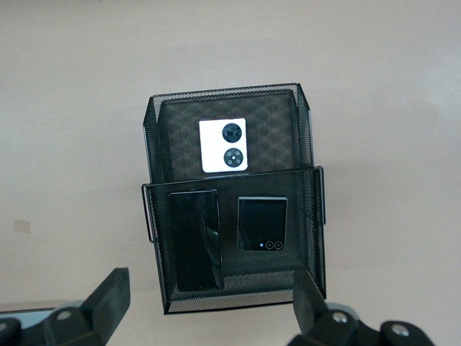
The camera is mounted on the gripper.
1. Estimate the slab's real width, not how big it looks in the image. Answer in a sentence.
I'd say 6.8 centimeters.
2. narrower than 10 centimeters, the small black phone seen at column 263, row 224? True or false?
True.
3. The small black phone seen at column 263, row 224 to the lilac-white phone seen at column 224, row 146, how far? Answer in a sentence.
They're about 13.9 centimeters apart.
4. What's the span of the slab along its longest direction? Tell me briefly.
Approximately 15.4 centimeters.
